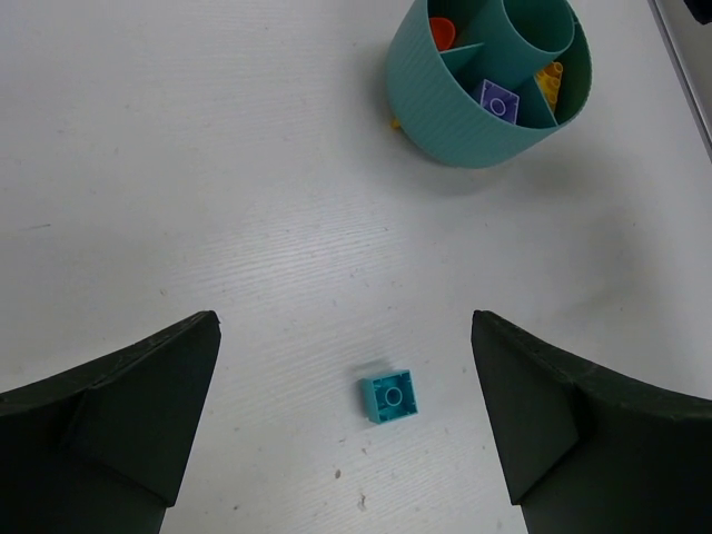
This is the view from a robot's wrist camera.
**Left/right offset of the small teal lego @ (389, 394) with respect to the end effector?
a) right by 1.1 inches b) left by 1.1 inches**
a

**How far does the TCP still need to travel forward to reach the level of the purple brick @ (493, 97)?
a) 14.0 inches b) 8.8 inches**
b

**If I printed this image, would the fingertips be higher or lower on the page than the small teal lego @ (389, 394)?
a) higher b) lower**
a

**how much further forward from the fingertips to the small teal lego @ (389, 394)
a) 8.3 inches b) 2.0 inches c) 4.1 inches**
b

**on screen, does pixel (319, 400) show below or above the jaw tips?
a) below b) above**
a

